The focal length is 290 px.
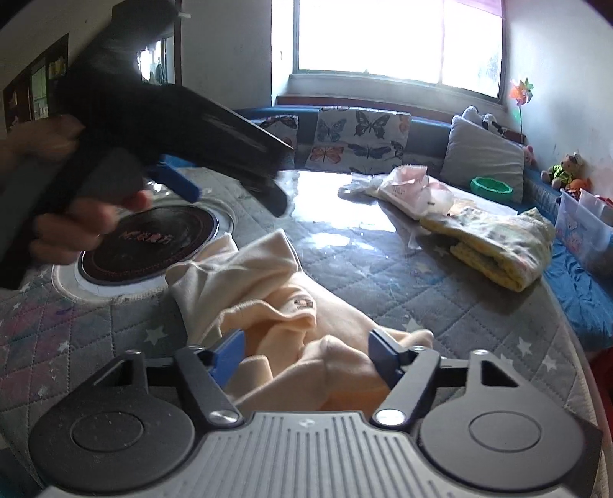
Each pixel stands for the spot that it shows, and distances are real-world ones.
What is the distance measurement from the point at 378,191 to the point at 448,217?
0.499 feet

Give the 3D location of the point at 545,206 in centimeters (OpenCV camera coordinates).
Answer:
(137.5, -34.6, 118.3)

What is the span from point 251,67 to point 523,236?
2.138 m

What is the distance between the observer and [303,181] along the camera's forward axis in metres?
0.569

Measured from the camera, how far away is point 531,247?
0.983 ft

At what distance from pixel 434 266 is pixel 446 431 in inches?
12.17

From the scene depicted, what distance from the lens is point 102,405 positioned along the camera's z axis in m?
0.050

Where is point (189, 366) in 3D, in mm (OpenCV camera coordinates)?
(-36, 30, 78)

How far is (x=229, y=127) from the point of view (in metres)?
0.128

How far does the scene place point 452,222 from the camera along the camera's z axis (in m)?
0.360

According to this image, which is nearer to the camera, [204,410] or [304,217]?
[204,410]

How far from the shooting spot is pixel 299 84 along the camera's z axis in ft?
7.213

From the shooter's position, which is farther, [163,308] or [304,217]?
[304,217]

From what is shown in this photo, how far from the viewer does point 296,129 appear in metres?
1.755

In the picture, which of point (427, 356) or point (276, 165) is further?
point (276, 165)

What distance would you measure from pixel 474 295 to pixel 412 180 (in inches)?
9.09

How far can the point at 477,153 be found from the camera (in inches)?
58.59
